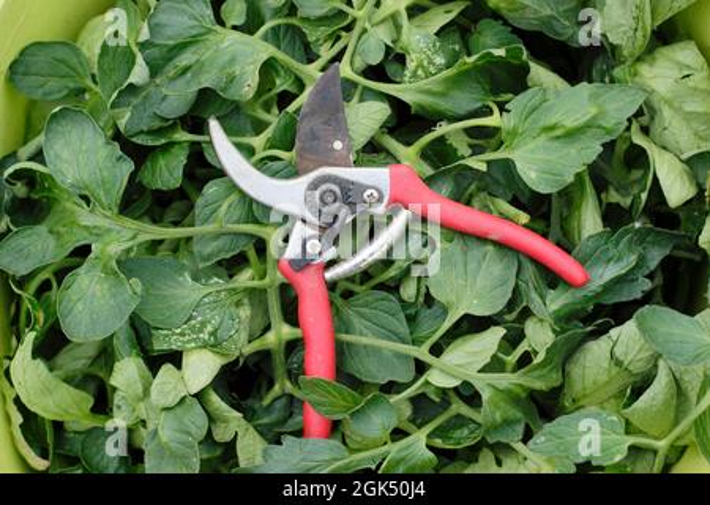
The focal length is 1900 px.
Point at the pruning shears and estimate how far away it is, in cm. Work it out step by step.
Pixel: (349, 201)
Endpoints: (216, 153), (579, 286)
Size in the image = sqrt((579 - 216)**2 + (286 - 153)**2) = 387 px
Actual size ~ 19.2 cm
Depth = focal length * actual size / size in the image = 1900 * 19.2 / 387 = 94.3 cm
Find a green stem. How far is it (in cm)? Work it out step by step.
Pixel: (180, 231)
Endpoints: (89, 218), (272, 234)
Size in the image = sqrt((272 - 89)**2 + (234 - 218)**2) = 184 px
Actual size ~ 9.4 cm
Depth = focal length * actual size / size in the image = 1900 * 9.4 / 184 = 97.1 cm
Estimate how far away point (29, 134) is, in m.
1.022
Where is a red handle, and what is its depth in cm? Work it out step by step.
Pixel: (480, 224)
Endpoints: (390, 180), (587, 275)
Size in the image = sqrt((587 - 390)**2 + (275 - 180)**2) = 219 px
Actual size ~ 10.9 cm
Depth = focal length * actual size / size in the image = 1900 * 10.9 / 219 = 94.6 cm
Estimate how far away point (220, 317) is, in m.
0.958
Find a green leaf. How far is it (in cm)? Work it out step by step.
Pixel: (464, 84)
Endpoints: (376, 89), (526, 65)
Size in the image = sqrt((526 - 376)**2 + (89 - 65)**2) = 152 px
Actual size ~ 7.8 cm
Depth = focal length * actual size / size in the image = 1900 * 7.8 / 152 = 97.5 cm
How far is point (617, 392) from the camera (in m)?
0.962
